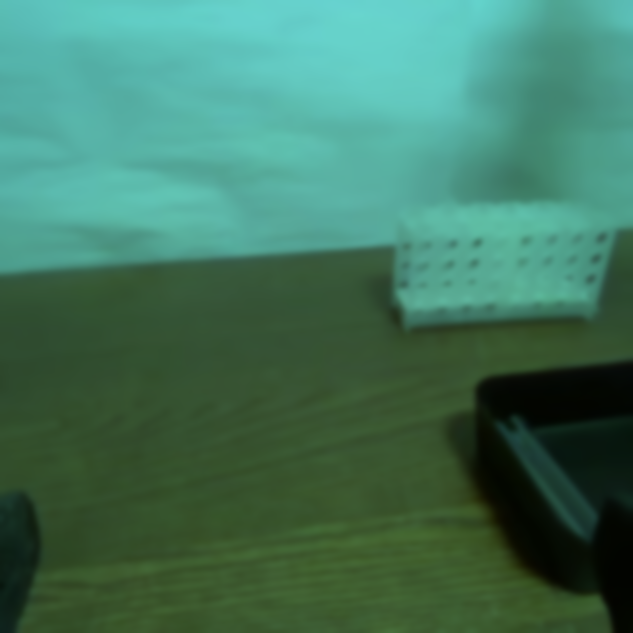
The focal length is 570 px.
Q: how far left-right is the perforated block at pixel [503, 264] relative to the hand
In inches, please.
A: 6.0 in to the right
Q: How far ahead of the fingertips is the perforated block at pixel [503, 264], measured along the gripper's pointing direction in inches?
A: 15.3 in
